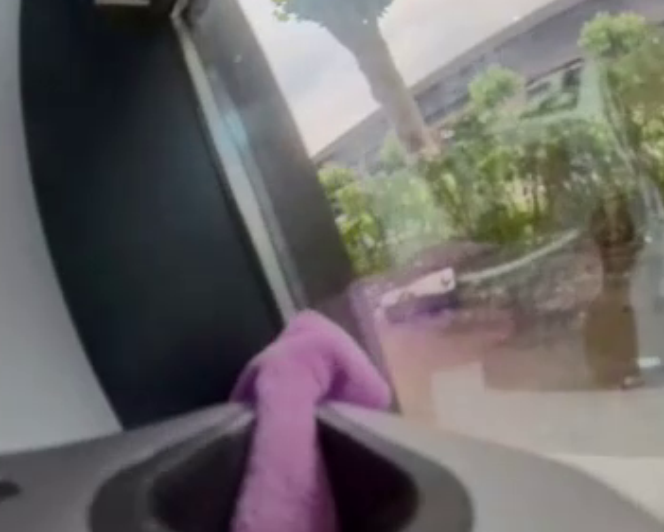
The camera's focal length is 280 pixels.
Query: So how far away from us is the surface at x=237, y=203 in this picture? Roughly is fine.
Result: ~0.18 metres
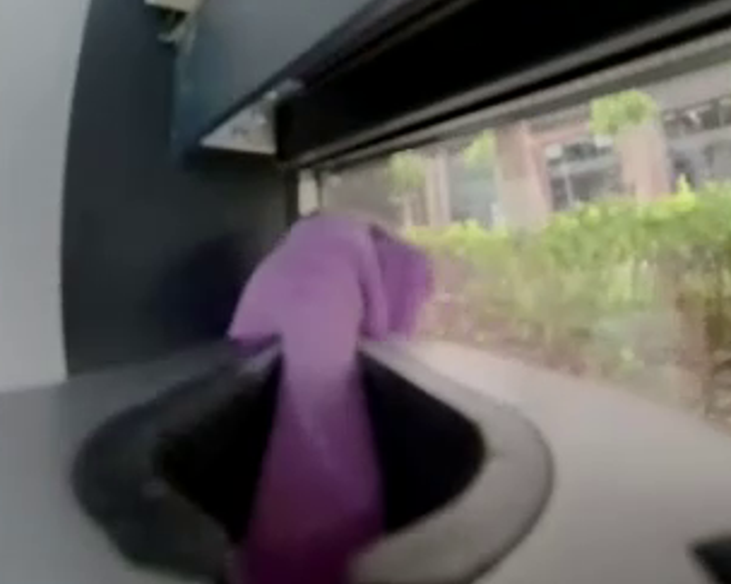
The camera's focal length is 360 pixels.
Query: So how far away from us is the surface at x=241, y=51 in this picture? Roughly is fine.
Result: ~0.08 metres
